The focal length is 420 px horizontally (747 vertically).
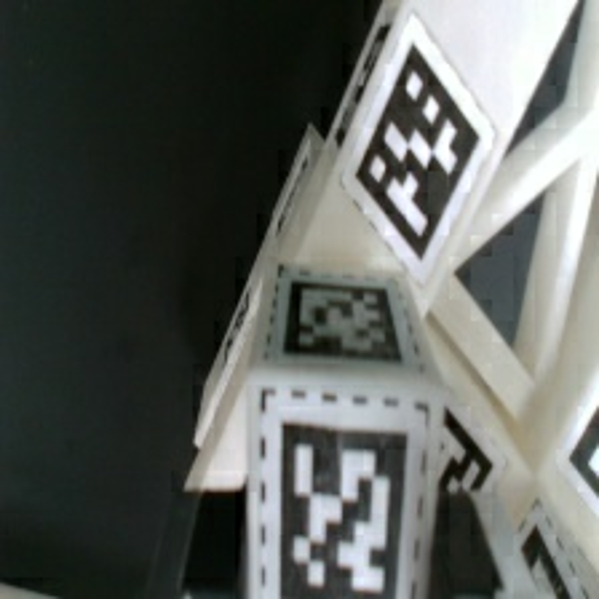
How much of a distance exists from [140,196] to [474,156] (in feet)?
0.494

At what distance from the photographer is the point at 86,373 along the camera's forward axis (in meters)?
0.211

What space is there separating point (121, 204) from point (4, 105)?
5.5cm

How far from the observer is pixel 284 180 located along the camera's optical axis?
19.5 centimetres

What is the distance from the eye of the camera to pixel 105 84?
0.612ft

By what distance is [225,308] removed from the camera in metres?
0.206

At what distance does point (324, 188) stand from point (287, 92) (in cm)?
9.5

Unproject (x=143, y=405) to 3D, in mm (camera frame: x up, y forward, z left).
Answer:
(-31, 215, 81)

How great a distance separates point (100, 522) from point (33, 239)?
8.9 centimetres

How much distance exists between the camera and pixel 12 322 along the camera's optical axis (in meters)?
0.205

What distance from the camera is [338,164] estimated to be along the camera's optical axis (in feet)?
0.330

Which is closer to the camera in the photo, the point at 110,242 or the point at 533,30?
the point at 533,30

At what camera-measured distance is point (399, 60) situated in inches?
3.77

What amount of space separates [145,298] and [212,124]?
5.8 cm

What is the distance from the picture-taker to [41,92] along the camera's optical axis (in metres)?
0.186

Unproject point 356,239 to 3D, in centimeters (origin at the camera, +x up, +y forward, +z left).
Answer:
(0.8, 10.4, -1.3)

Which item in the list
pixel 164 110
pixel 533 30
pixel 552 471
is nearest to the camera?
pixel 533 30

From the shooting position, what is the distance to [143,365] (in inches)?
8.29

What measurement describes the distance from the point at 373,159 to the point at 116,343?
6.17 inches

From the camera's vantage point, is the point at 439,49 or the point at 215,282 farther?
the point at 215,282

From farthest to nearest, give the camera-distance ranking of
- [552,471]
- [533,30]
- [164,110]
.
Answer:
[164,110], [552,471], [533,30]

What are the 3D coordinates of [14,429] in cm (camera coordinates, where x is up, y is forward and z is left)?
(-3.9, 21.5, 14.7)

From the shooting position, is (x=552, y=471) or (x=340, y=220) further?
(x=552, y=471)
